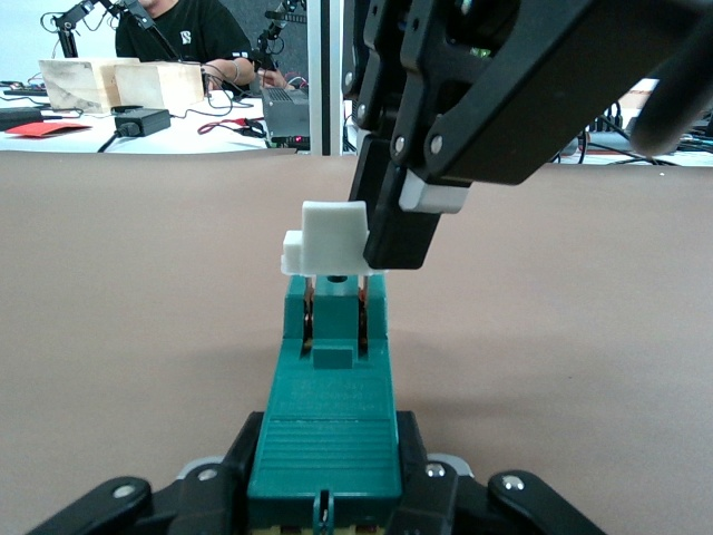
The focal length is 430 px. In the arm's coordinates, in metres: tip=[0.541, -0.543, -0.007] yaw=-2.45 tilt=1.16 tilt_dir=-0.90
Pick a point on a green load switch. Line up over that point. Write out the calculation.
Green load switch: pixel (326, 430)
Spot straight below the gripper: (332, 435)
Error right in the image ≈ -0.001 m
Error up in the image ≈ -0.024 m
Image right, in the arm's axes = (cos(yaw), sin(yaw)) = (cos(-2.45), sin(-2.45)) = (-0.770, -0.638)
Image up, in the arm's axes = (-sin(yaw), cos(yaw)) = (0.638, -0.770)
Move = error right * image right + error up * image up = -0.001 * (-0.770, -0.638) + (-0.024) * (0.638, -0.770) = (-0.015, 0.019) m
New position = tip + move = (0.541, -0.543) + (-0.015, 0.019) = (0.526, -0.524) m
Distance to move = sqrt((-0.015)^2 + 0.019^2) = 0.024 m
Lined up already (within 0.02 m)? 0.024 >= 0.02, so no
